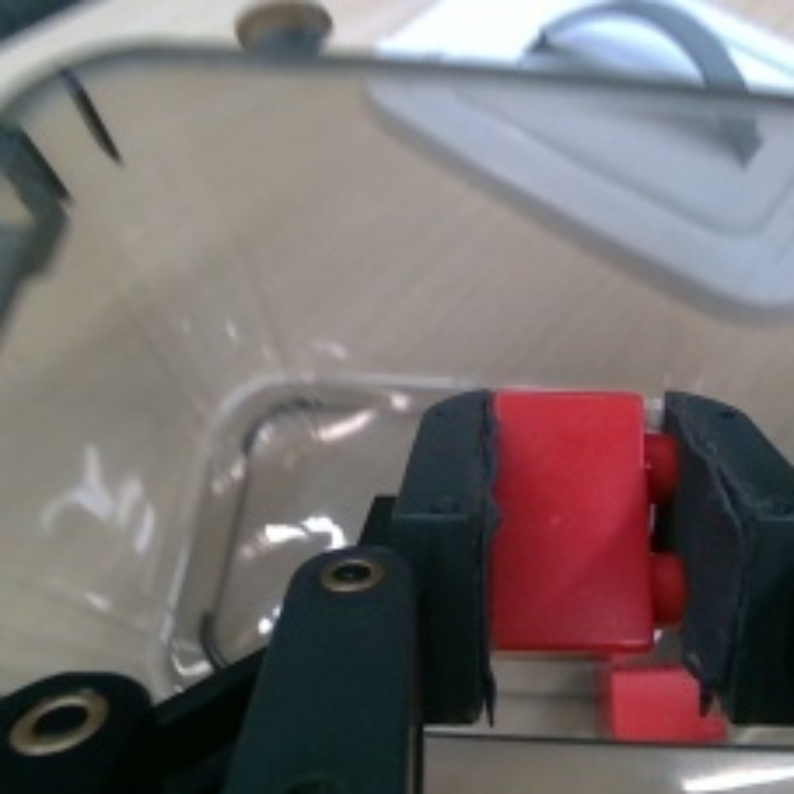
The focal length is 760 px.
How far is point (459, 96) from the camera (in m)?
0.191
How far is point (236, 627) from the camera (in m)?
0.247
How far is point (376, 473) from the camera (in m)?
0.276
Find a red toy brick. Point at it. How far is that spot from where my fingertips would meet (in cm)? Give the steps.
Where the fingertips would meet: at (578, 470), depth ≈ 11.4 cm
Red toy brick: at (571, 522), depth ≈ 9.7 cm
Forward = object depth - fingertip depth = 9.7 - 11.4 = -1.7 cm
Right of the fingertips ≈ -0.2 cm
Down from the fingertips ≈ 0.6 cm
Total distance = √(forward² + right² + down²) = √((-1.7)² + (-0.2)² + 0.6²) = 1.8 cm
